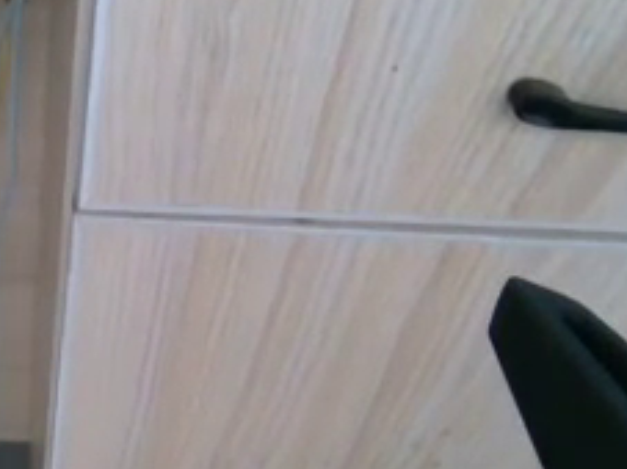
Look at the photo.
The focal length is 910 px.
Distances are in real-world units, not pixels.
Q: Estimate the distance that separates the spot at pixel <299, 415> and the spot at pixel <167, 136>.
A: Best guess: 18.6 centimeters.
Q: Judging from the image, how far is the spot at pixel <227, 335> from the spot at pixel <313, 81>?
A: My estimate is 13.3 centimeters.
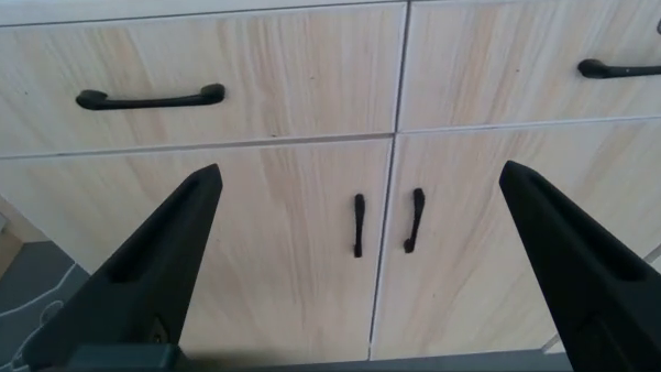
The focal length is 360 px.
Q: Estimate the distance that separates the spot at pixel <651, 121> and the spot at pixel <660, 78>.
A: Best guess: 6.8 centimeters.
Q: Judging from the image, how far is the spot at pixel <193, 159> from the spot at pixel <629, 144>?
A: My estimate is 52.5 centimeters.
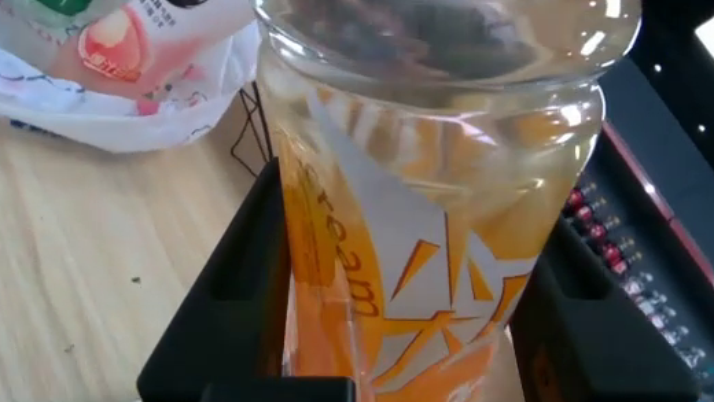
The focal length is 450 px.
Q: Estimate the distance that separates the spot at pixel <173, 222> and the spot at pixel <140, 354>.
A: Best guess: 11.9 centimeters.
Q: Judging from the image, how far is the spot at pixel <313, 257> from the spot at pixel <161, 66>?
A: My estimate is 28.2 centimeters.
